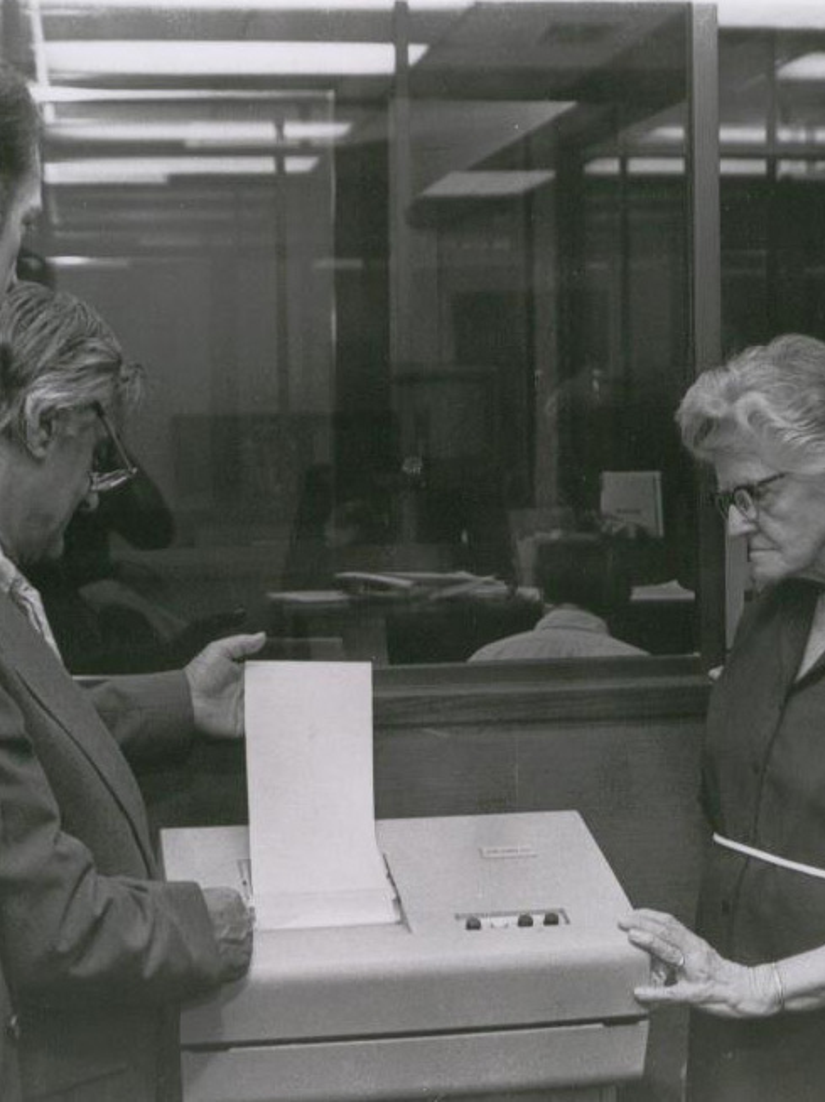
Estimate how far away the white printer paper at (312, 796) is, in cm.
184.4
